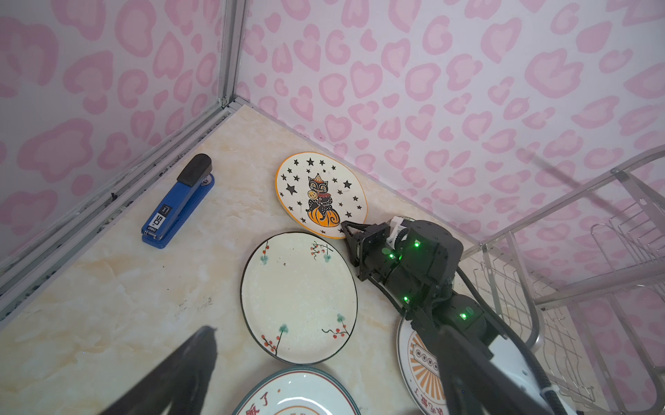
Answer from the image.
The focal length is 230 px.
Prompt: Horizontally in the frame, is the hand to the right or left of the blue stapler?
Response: right

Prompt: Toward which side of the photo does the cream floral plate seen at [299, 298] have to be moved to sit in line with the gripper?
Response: right

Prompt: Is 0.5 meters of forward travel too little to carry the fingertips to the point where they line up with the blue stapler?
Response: no

